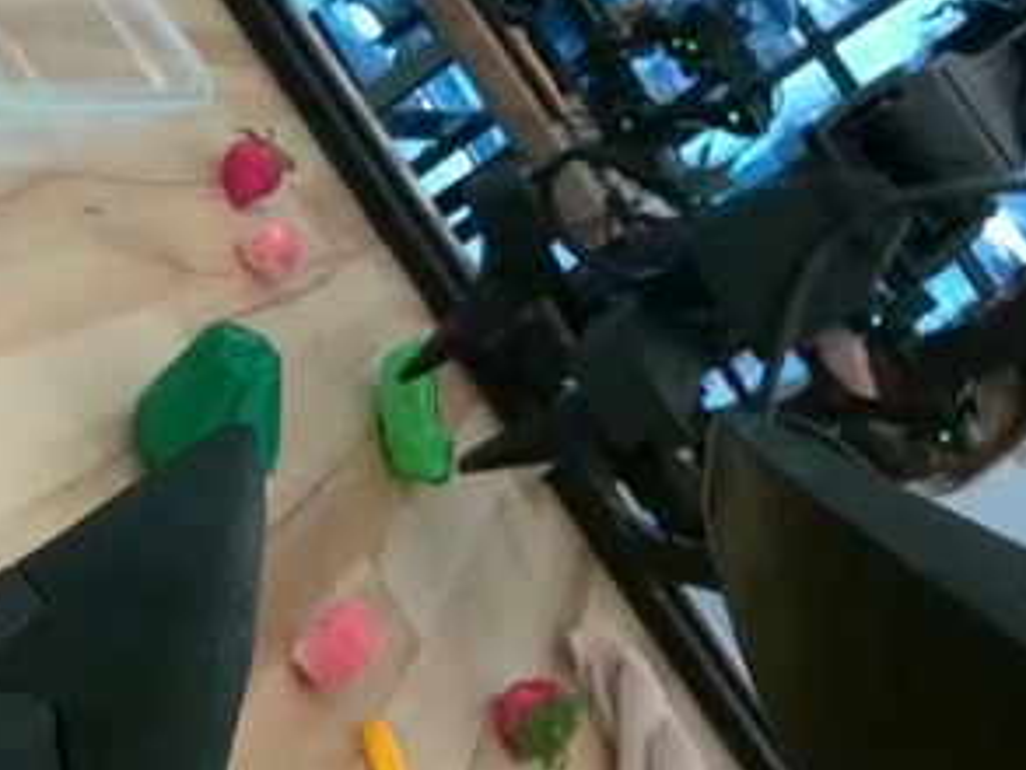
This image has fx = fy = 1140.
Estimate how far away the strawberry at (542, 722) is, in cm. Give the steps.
Actual span: about 3.7 cm
Endpoints: (496, 706), (575, 734)
Span in the image = sqrt((575 - 496)^2 + (734 - 706)^2) = 84 px
Depth = focal length * actual span / span in the image = 1140 * 3.7 / 84 = 50.2 cm
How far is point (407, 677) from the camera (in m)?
0.446
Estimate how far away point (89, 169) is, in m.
0.469
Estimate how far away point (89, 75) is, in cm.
51.9
